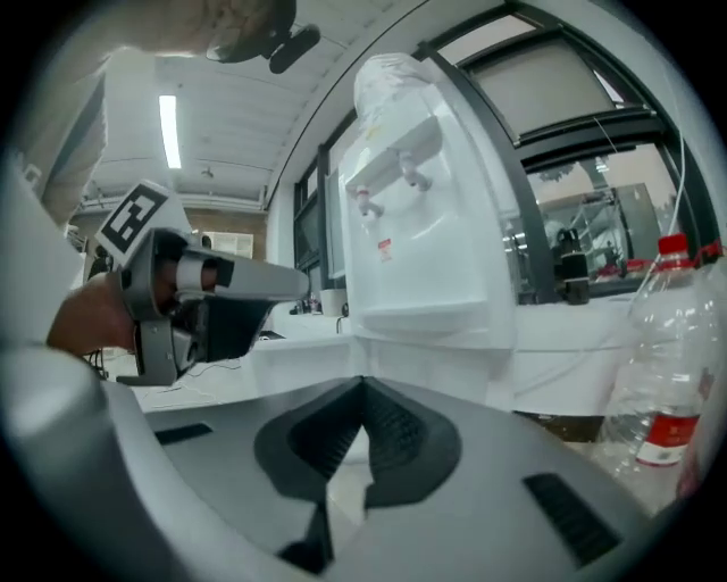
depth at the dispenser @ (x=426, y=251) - 10.0in
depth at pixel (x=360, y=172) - 12.5in
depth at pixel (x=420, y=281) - 10.4in
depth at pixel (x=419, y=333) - 9.2in
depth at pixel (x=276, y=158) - 84.7in
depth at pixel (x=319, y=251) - 69.3in
